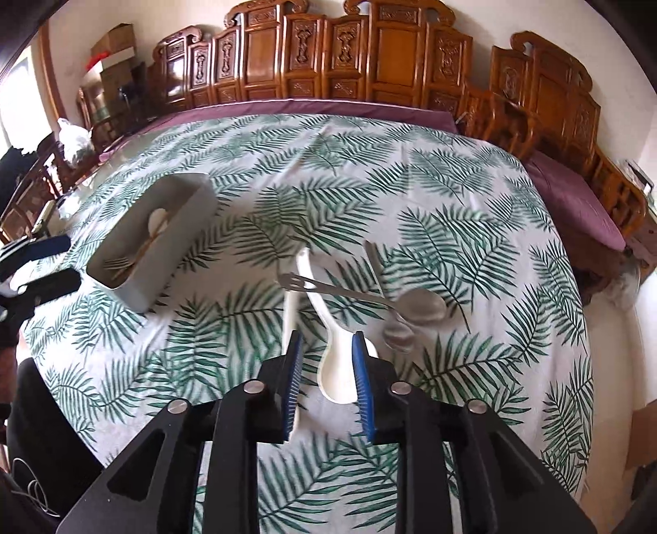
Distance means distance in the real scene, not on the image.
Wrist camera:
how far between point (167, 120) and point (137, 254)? 1427 millimetres.
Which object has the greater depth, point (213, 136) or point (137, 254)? Point (213, 136).
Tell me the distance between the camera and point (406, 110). 894 millimetres.
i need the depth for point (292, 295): 244 millimetres.
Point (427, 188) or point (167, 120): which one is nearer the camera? Point (427, 188).
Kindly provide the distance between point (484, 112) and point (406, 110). 440 millimetres.
